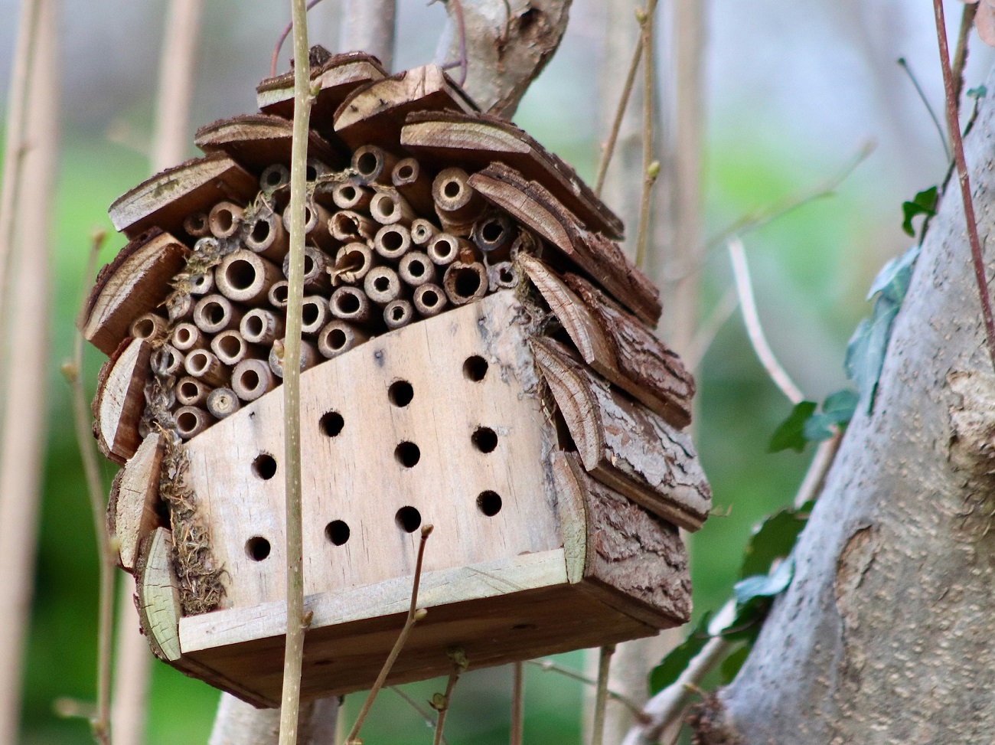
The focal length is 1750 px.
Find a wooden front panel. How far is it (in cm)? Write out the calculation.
Pixel: (381, 459)
Edges: (211, 530), (536, 400)
Span in the image = √((536 − 211)² + (530 − 400)²) = 350 px
Actual span ≈ 11.4 cm
Distance from the camera = focal length × actual span / span in the image = 1750 × 11.4 / 350 = 57.0 cm
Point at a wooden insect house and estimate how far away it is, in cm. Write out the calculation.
Pixel: (392, 397)
Edges: (178, 168), (616, 641)
Span in the image = √((616 − 178)² + (641 − 168)²) = 645 px
Actual span ≈ 21.2 cm
Distance from the camera = focal length × actual span / span in the image = 1750 × 21.2 / 645 = 57.5 cm
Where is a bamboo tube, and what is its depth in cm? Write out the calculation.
Pixel: (246, 277)
Edges: (214, 277), (281, 277)
Span in the image = 281 − 214 = 67 px
Actual span ≈ 2.3 cm
Distance from the camera = focal length × actual span / span in the image = 1750 × 2.3 / 67 = 60.1 cm
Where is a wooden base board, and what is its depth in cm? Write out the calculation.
Pixel: (428, 642)
Edges: (181, 666), (675, 622)
Span in the image = √((675 − 181)² + (666 − 622)²) = 496 px
Actual span ≈ 16.4 cm
Distance from the camera = focal length × actual span / span in the image = 1750 × 16.4 / 496 = 57.9 cm
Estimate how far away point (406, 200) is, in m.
0.583
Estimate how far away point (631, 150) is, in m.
0.880
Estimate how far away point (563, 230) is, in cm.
55.4
